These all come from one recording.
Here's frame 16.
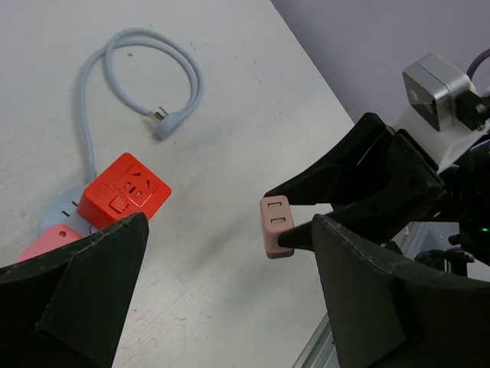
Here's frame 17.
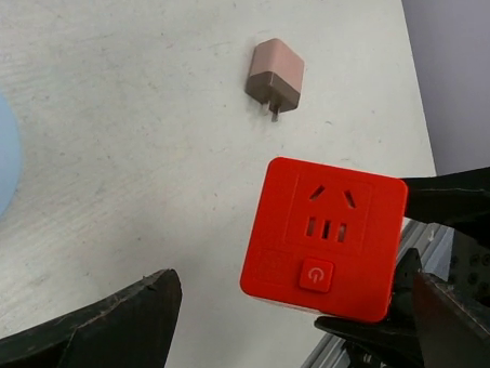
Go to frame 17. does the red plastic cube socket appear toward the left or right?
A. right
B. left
A

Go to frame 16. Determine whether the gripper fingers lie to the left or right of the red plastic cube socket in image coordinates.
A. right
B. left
A

